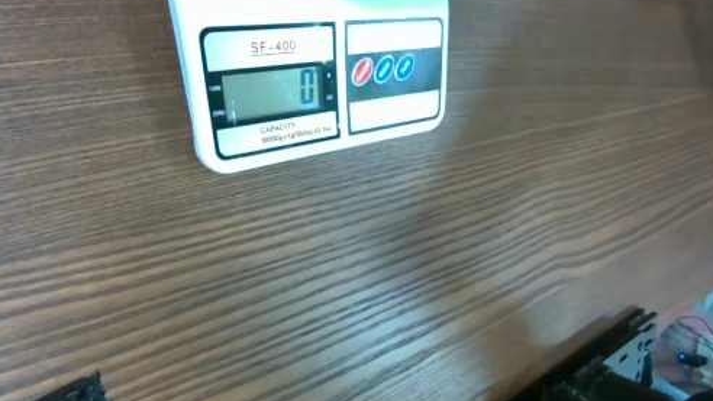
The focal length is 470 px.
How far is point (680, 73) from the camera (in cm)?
47.2
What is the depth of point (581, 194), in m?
0.410
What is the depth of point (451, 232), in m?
0.326
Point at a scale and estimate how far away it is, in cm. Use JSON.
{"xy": [312, 55], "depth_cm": 21.9}
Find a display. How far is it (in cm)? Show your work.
Location: (270, 93)
Edges: (270, 71), (274, 115)
Span in pixels = sqrt((274 - 270)^2 + (115 - 71)^2) = 44 px
Real span: about 1.9 cm
Depth = focal length * real span / span in pixels = 470 * 1.9 / 44 = 20.3 cm
